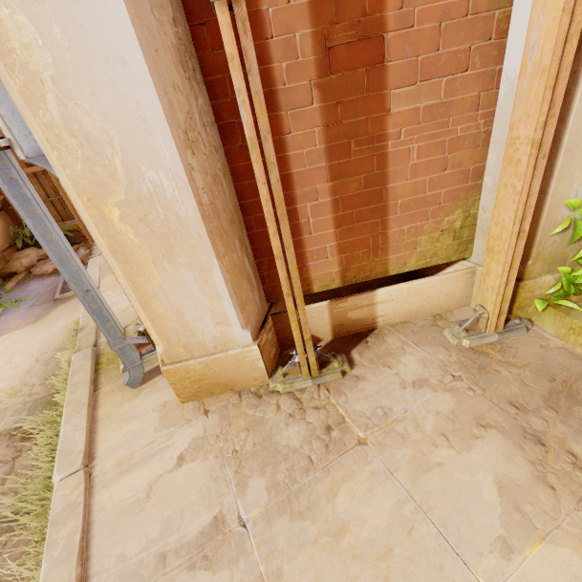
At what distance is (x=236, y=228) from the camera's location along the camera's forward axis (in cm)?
205

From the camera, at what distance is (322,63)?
175cm

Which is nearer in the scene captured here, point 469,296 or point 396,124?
point 396,124

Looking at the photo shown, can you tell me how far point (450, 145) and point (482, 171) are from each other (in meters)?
0.35

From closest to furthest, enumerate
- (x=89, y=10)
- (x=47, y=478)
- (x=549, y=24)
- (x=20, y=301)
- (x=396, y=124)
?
(x=89, y=10), (x=549, y=24), (x=396, y=124), (x=47, y=478), (x=20, y=301)

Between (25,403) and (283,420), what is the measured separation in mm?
2625

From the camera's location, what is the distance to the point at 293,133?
1.92 m

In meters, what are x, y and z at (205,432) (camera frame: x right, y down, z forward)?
(-0.61, 1.01, 2.18)

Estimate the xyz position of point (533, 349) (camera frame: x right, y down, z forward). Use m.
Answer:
(1.80, 0.43, 2.25)

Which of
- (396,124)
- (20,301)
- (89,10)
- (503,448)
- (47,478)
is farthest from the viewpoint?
(20,301)

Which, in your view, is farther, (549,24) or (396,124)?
(396,124)

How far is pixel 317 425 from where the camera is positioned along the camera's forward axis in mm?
2061

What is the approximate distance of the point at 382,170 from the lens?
6.92 ft

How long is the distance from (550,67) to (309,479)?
8.13 feet

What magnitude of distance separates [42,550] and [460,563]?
2.29m

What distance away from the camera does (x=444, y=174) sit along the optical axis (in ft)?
7.18

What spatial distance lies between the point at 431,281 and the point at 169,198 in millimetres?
2079

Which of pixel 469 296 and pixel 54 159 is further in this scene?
pixel 469 296

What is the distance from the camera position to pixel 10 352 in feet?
12.4

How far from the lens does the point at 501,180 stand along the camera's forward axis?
6.23 ft

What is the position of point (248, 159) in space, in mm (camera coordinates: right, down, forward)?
(-267, -841, 1961)

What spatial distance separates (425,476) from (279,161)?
2.07 meters

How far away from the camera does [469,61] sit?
1840 millimetres
